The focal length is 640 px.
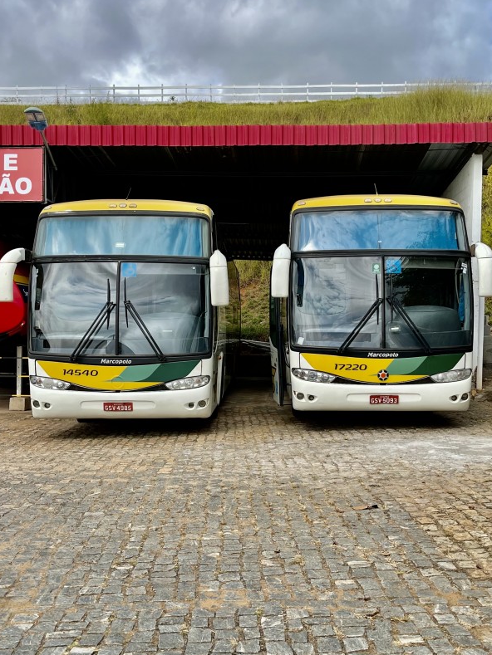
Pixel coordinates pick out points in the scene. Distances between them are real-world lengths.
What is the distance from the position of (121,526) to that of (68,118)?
16929mm

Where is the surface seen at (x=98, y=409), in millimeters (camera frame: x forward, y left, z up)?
(9015, 2085, -1164)

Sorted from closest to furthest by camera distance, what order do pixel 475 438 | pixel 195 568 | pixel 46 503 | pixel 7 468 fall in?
pixel 195 568 → pixel 46 503 → pixel 7 468 → pixel 475 438

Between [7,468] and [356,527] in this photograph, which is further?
[7,468]

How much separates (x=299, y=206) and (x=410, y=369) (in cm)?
313

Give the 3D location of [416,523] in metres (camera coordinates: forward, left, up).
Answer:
(4.85, -1.30, -1.50)

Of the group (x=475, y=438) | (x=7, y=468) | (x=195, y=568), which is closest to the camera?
(x=195, y=568)

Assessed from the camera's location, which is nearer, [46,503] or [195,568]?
[195,568]

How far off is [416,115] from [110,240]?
10.3 m

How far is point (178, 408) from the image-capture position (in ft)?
29.8

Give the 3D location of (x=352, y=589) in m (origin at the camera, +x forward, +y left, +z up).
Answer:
(3.74, -0.63, -1.54)

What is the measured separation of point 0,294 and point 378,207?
5.81 metres

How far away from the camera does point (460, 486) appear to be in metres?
5.84

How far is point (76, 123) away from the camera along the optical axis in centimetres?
1868

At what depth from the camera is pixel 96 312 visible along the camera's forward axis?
9.22m

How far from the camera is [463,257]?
9.76 meters

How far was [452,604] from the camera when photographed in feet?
11.5

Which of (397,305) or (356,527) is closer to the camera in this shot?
(356,527)

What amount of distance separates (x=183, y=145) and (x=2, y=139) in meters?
3.78

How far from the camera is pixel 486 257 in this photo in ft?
30.9

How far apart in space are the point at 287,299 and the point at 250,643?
23.5 feet

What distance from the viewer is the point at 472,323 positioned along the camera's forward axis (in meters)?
9.73

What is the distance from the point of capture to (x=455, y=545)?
438 cm
